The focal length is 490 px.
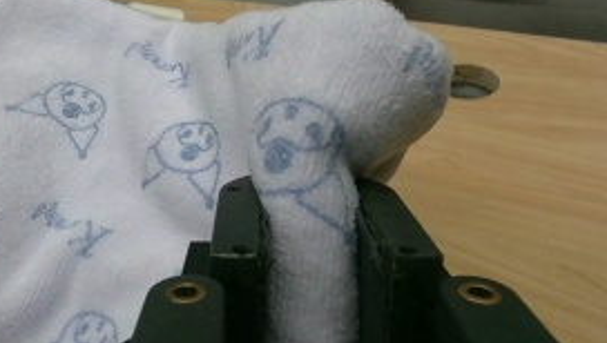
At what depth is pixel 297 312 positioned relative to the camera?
8.5 centimetres

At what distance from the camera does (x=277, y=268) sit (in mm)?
87

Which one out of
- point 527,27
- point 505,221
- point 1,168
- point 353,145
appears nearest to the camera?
point 353,145

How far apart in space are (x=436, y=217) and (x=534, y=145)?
93 mm

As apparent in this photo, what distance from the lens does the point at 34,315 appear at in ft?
0.305

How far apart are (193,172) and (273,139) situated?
0.030 metres

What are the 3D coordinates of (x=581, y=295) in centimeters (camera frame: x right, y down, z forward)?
(13.7, 6.2, 25.1)

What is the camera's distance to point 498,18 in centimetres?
160.4

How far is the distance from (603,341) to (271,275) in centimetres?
21.3

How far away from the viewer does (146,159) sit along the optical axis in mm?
120

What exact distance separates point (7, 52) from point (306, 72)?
0.381 feet

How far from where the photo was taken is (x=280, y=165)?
89 mm

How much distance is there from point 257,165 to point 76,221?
0.048m

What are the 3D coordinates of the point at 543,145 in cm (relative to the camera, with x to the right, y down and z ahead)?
(15.5, -1.6, 33.1)

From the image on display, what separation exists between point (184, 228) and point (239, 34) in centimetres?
4.8

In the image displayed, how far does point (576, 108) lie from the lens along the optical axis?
357 millimetres

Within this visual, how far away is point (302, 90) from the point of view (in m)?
0.093

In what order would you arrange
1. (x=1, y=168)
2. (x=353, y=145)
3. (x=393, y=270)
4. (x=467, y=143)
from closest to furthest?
(x=393, y=270)
(x=353, y=145)
(x=1, y=168)
(x=467, y=143)

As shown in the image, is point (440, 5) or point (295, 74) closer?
point (295, 74)

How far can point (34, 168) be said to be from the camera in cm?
11.9

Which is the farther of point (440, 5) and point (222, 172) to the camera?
point (440, 5)

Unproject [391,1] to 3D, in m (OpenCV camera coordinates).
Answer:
(0.304, -0.598, 1.749)
